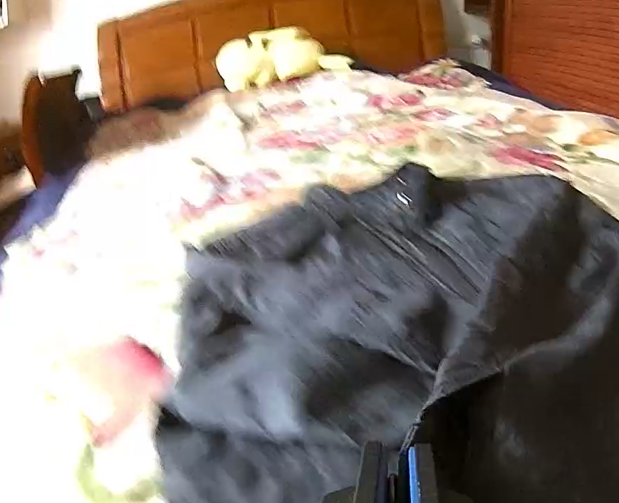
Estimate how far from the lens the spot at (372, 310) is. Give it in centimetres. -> 29.9 cm
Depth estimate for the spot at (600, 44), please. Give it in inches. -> 37.2 in
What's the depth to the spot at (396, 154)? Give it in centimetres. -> 73.0 cm
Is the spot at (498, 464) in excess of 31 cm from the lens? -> nope
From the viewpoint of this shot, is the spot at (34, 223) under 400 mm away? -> nope
